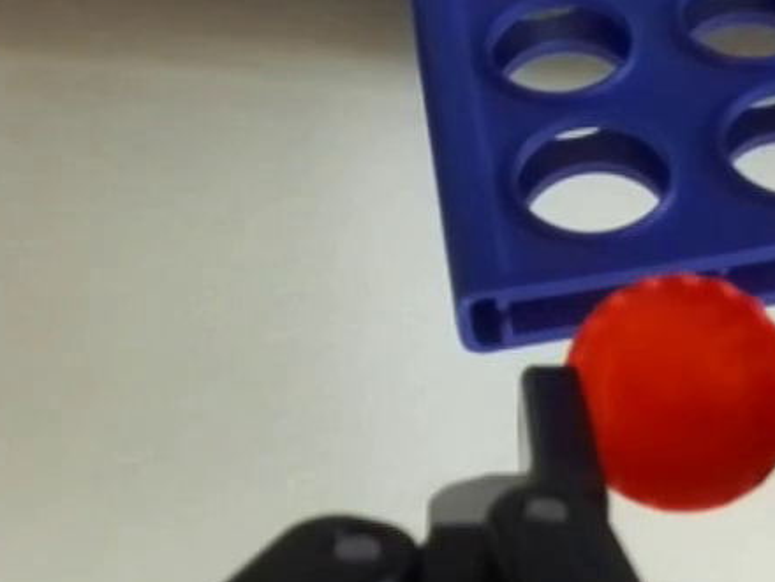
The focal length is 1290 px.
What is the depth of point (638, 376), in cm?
16.7
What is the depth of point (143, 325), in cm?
40.1
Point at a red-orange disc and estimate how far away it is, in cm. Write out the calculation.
Location: (679, 358)
Opposite edges: (654, 278), (726, 502)
Span in the image = √((726 - 654)² + (502 - 278)²) = 235 px
Actual span ≈ 3.0 cm
Distance = focal length · actual span / span in the image = 1290 · 3.0 / 235 = 16.5 cm
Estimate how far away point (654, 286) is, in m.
0.172
